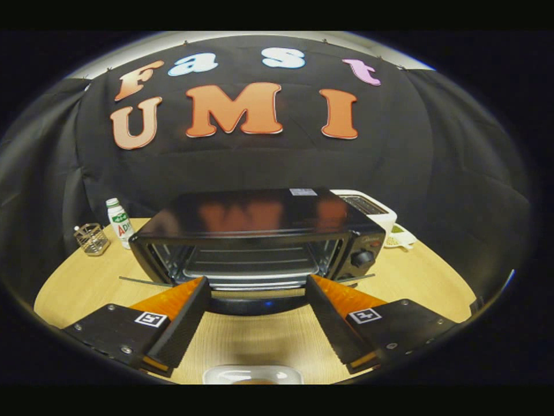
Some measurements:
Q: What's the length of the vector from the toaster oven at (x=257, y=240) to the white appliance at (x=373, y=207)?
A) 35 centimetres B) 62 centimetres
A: A
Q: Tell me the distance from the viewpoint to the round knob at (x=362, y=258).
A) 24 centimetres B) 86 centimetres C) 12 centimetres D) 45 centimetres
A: A
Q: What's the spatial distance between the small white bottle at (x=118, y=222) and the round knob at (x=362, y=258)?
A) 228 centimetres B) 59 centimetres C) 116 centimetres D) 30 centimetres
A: B
